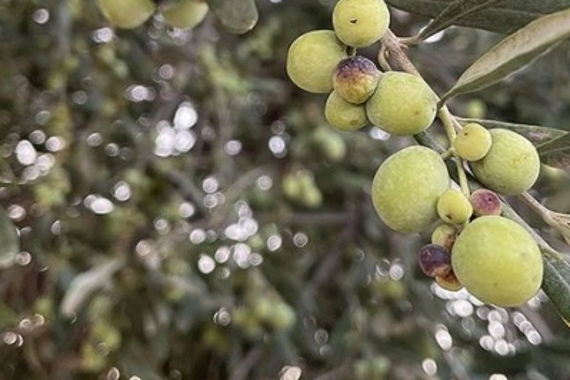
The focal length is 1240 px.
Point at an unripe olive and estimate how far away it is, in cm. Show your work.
Position in the image: (497, 262)
Opposite edges: (462, 229), (533, 295)
Size in the image = sqrt((533 - 462)^2 + (295 - 229)^2) = 97 px
True size ≈ 1.6 cm
Distance from the camera = focal length * true size / size in the image = 1240 * 1.6 / 97 = 20.5 cm
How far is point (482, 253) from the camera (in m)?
0.205
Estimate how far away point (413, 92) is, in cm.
22.0
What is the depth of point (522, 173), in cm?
22.0
